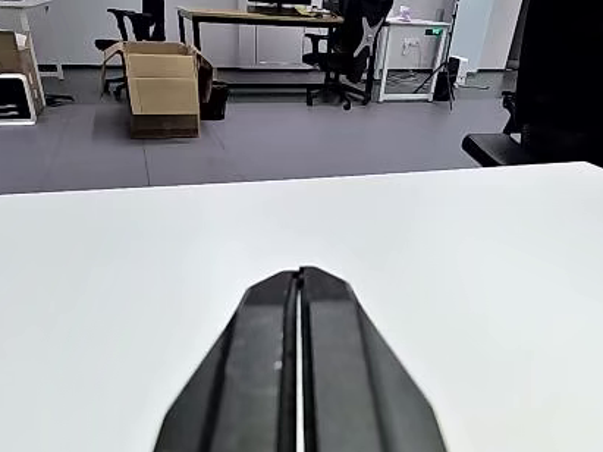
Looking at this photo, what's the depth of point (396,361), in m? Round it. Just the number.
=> 0.07
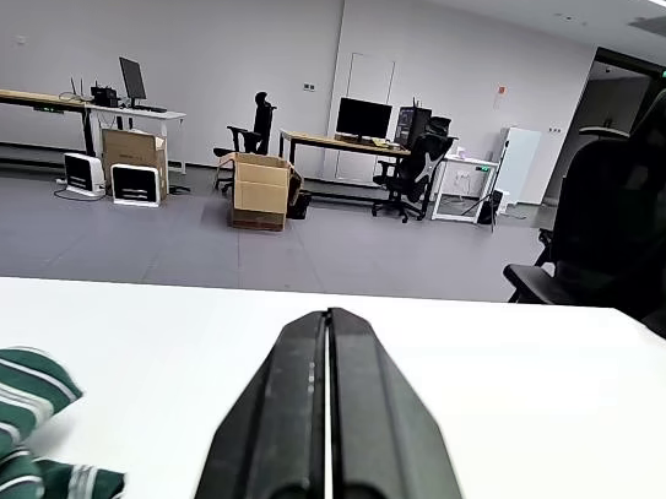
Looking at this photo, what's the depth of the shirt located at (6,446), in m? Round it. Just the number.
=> 0.18
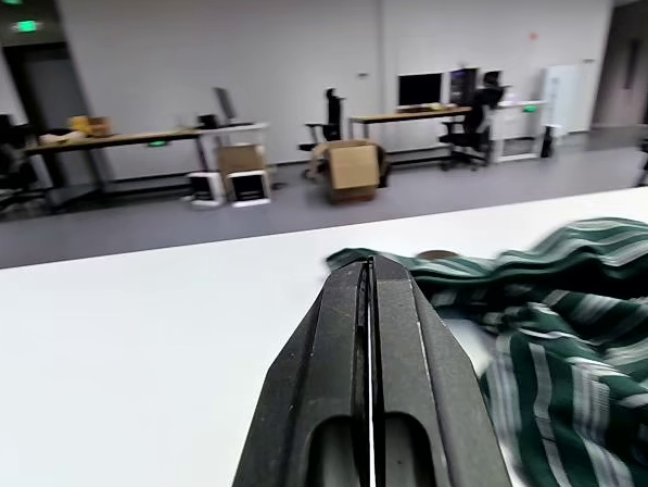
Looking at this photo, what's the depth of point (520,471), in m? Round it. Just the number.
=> 0.15
